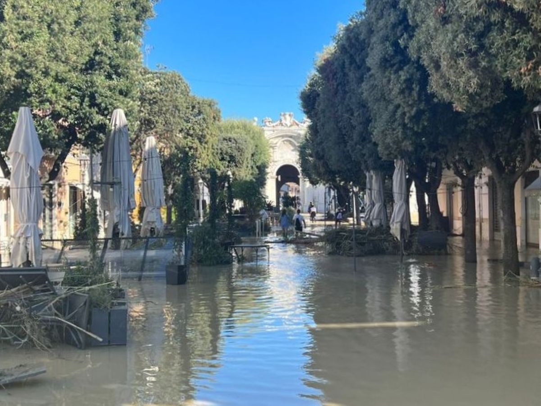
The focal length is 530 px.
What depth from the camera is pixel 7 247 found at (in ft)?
52.5

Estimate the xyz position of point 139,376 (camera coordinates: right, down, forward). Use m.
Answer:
(-1.36, 1.80, 5.48)

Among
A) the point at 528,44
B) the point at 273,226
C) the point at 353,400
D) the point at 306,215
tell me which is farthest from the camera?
the point at 306,215

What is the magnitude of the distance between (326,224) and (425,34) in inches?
1224

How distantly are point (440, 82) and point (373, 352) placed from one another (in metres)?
5.42

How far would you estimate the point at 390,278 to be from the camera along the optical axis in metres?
12.5

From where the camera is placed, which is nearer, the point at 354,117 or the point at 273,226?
the point at 354,117

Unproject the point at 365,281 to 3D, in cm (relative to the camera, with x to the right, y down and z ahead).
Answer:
(220, 180, 1218)

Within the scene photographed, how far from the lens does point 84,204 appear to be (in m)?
23.7

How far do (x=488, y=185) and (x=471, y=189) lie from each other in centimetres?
935

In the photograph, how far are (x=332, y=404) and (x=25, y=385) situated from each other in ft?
9.76

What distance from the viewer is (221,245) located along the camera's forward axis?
651 inches

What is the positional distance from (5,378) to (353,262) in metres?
12.4

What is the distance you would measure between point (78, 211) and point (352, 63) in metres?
16.4

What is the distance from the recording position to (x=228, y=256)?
53.2 feet

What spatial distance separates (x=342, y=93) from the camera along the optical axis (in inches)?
775

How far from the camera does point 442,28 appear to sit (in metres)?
9.24

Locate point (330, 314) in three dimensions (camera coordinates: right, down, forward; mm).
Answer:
(965, 1798, 8547)

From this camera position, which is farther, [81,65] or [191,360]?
[81,65]

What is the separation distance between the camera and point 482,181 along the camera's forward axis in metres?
24.1

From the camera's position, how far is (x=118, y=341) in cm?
660

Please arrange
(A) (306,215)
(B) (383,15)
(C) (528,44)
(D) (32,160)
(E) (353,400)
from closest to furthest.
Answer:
1. (E) (353,400)
2. (C) (528,44)
3. (D) (32,160)
4. (B) (383,15)
5. (A) (306,215)

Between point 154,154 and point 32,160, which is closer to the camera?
point 32,160
